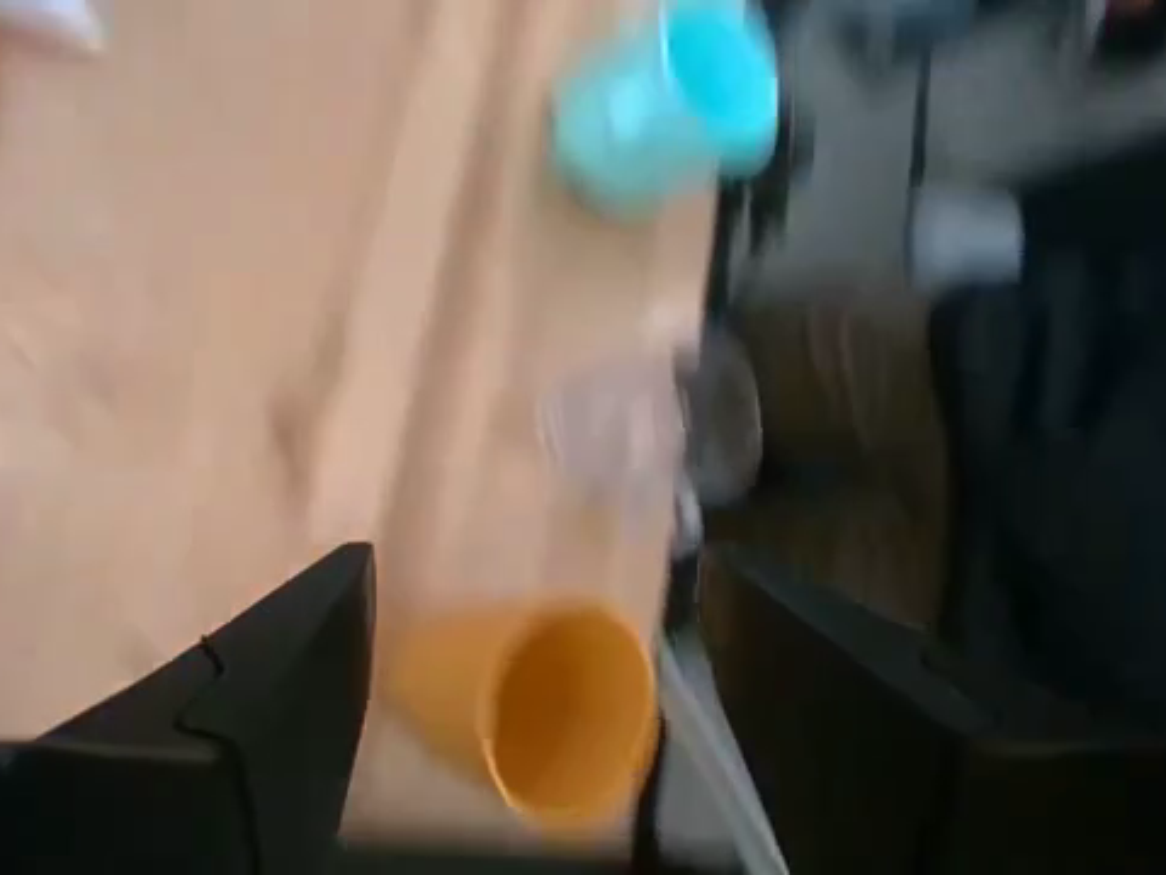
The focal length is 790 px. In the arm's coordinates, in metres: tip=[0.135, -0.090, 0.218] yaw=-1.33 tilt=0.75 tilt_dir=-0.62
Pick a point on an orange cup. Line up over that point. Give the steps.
Orange cup: pixel (472, 681)
Where the gripper would land: (148, 551)
Error right in the picture ≈ 0.089 m
Error up in the picture ≈ -0.044 m
Picture right, in the arm's axes = (cos(yaw), sin(yaw)) = (cos(-1.33), sin(-1.33)) = (0.238, -0.971)
Picture up, in the arm's axes = (-sin(yaw), cos(yaw)) = (0.971, 0.238)
Move = error right · picture right + error up · picture up = 0.089 · (0.238, -0.971) + (-0.044) · (0.971, 0.238) = (-0.022, -0.097) m
Target = tip + move = (0.135, -0.090) + (-0.022, -0.097) = (0.113, -0.187) m
Length of the move = √((-0.022)² + (-0.097)²) = 0.099 m
Lined up to begin with (within 0.02 m)? 0.099 ≥ 0.02, so no
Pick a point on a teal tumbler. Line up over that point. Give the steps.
Teal tumbler: pixel (666, 98)
Where the gripper would land: (148, 551)
Error right in the picture ≈ 0.198 m
Error up in the picture ≈ 0.205 m
Picture right, in the arm's axes = (cos(yaw), sin(yaw)) = (cos(-1.33), sin(-1.33)) = (0.238, -0.971)
Picture up, in the arm's axes = (-sin(yaw), cos(yaw)) = (0.971, 0.238)
Move = error right · picture right + error up · picture up = 0.198 · (0.238, -0.971) + 0.205 · (0.971, 0.238) = (0.246, -0.143) m
Target = tip + move = (0.135, -0.090) + (0.246, -0.143) = (0.381, -0.233) m
Length of the move = √(0.246² + (-0.143)²) = 0.285 m
Lined up to begin with (within 0.02 m)? 0.285 ≥ 0.02, so no
